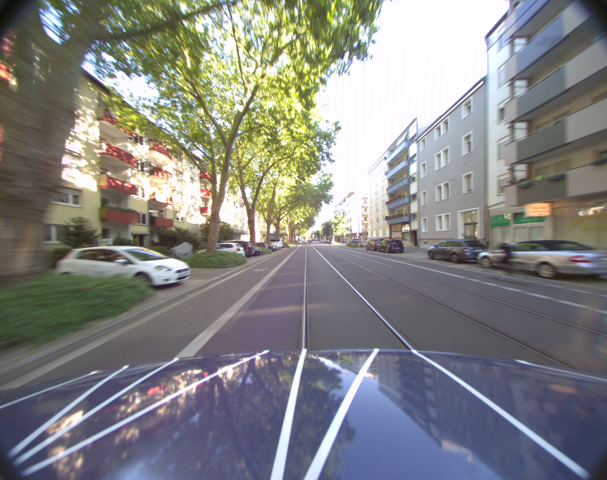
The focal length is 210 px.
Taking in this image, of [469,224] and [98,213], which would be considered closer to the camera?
[98,213]

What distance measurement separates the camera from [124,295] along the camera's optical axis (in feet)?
17.5

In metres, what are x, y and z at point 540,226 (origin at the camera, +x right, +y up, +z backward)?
(15.24, 1.03, -13.79)

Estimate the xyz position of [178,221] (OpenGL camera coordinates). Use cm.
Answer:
(-1698, 285, -2856)

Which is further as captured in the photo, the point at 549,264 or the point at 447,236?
the point at 447,236

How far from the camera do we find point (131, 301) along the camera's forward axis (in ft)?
17.6

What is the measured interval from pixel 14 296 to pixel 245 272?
796 cm

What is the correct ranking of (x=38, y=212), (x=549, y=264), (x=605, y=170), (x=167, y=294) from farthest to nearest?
1. (x=605, y=170)
2. (x=549, y=264)
3. (x=167, y=294)
4. (x=38, y=212)

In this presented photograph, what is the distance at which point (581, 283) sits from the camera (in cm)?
739

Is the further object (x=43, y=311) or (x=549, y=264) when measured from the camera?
(x=549, y=264)

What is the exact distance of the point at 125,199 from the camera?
20328 mm

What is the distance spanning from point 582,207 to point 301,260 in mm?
16478

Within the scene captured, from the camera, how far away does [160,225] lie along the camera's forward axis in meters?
23.7

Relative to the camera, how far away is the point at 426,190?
26283mm

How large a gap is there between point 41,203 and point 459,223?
26.2 metres

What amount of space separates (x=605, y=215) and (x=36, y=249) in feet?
71.7

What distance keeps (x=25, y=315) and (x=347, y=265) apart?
11.8 meters

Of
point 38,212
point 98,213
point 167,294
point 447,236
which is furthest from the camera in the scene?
point 447,236

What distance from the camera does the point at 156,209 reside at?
2593 cm

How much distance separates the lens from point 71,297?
4.30m

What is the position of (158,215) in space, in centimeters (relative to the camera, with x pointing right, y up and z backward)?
(-1794, 326, -2623)

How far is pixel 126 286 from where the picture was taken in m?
5.68

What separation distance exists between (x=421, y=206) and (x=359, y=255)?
1348cm
